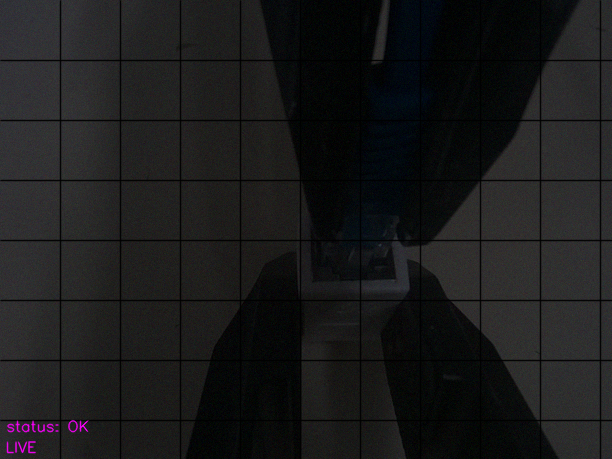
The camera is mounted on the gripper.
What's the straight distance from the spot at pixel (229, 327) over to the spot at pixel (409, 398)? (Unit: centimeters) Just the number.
4

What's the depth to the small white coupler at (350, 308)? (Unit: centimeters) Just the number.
7

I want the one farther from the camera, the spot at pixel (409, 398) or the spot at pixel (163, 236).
spot at pixel (163, 236)

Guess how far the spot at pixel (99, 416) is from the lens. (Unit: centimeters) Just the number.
9

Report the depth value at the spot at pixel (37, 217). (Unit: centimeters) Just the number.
10

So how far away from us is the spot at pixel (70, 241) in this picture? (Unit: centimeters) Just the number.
10

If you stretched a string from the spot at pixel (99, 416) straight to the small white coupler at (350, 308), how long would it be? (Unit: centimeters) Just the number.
7

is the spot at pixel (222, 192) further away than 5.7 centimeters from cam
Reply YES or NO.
YES

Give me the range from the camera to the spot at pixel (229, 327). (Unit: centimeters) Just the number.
7

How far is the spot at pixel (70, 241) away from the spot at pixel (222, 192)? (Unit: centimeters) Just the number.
4

